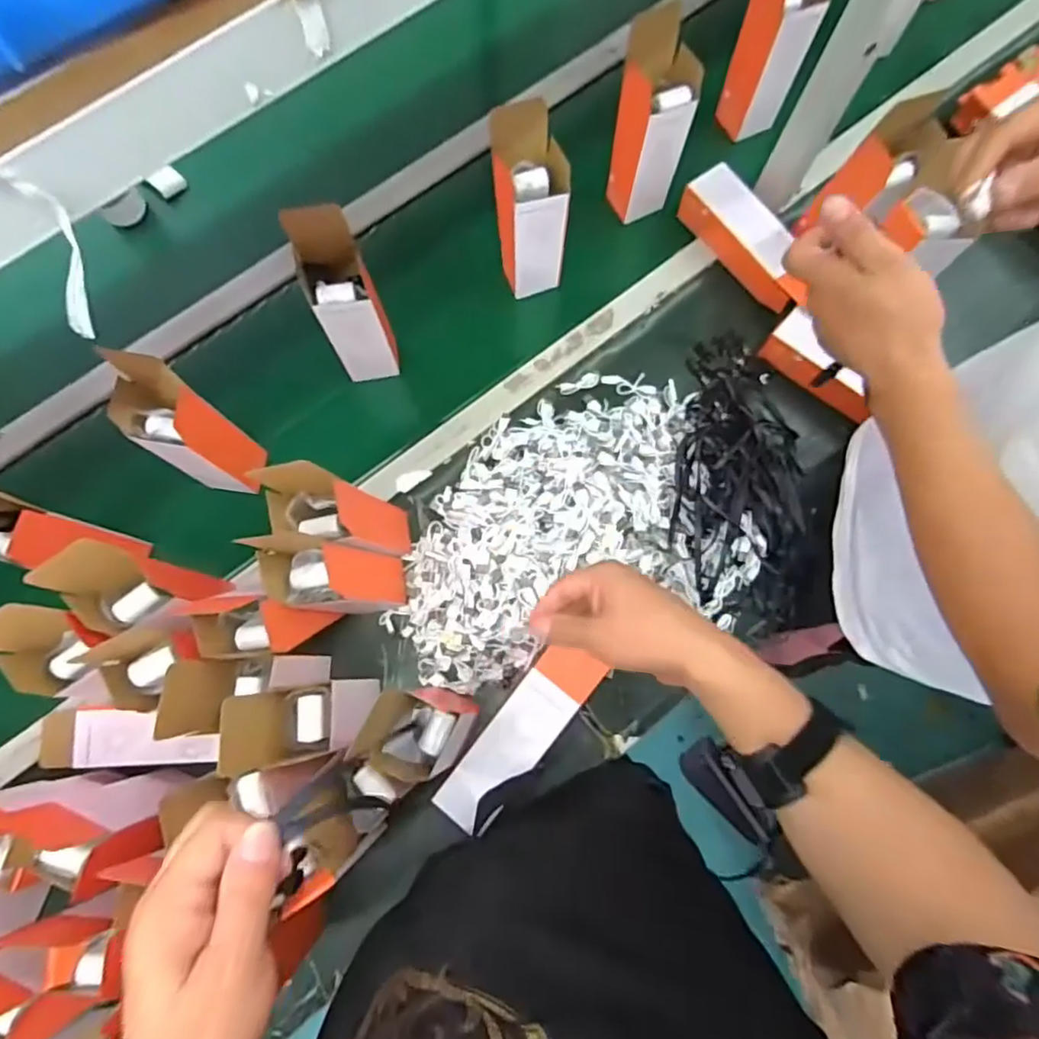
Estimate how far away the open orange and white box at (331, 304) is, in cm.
69.2
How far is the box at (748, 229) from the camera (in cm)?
81.0
